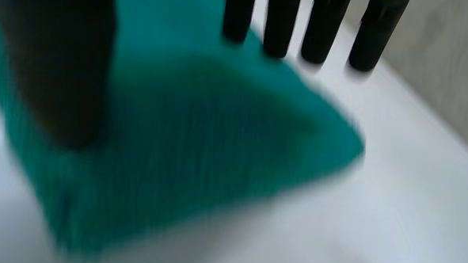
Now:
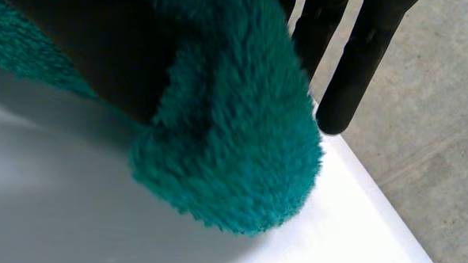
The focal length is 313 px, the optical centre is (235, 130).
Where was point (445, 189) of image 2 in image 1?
[441, 45]
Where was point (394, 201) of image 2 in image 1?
[395, 68]
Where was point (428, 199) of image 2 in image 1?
[425, 58]
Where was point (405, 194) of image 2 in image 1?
[404, 59]
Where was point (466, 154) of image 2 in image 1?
[459, 5]
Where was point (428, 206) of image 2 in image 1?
[426, 64]
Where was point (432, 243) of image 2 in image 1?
[432, 97]
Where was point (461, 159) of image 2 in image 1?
[455, 11]
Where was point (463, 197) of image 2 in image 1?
[458, 48]
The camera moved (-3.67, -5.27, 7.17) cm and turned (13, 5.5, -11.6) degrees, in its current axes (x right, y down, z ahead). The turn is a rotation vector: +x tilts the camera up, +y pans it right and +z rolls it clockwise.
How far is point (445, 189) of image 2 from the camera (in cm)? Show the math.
In image 1: (441, 45)
Lens distortion: small
Corrected for the turn = (441, 45) rotated by (-13, -5.5, 11.6) degrees = (402, 157)
Disparity in x = 402 − 445 = -43 px
Pixels from centre = 402 − 235 = 167 px
Depth = (focal length × move right − pixels from centre × move ahead) ÷ disparity = (313 × (-3.67) − 167 × 7.17) ÷ (-43) = (-1148.71 − 1197.39) ÷ (-43) = -2346.1 ÷ (-43) = 54.6 cm
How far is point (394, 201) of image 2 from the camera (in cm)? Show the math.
In image 1: (395, 68)
Lens distortion: small
Corrected for the turn = (395, 68) rotated by (-13, -5.5, 11.6) degrees = (359, 169)
Disparity in x = 359 − 394 = -35 px
Pixels from centre = 359 − 235 = 124 px
Depth = (focal length × move right − pixels from centre × move ahead) ÷ disparity = (313 × (-3.67) − 124 × 7.17) ÷ (-35) = (-1148.71 − 889.08) ÷ (-35) = -2037.79 ÷ (-35) = 58.2 cm
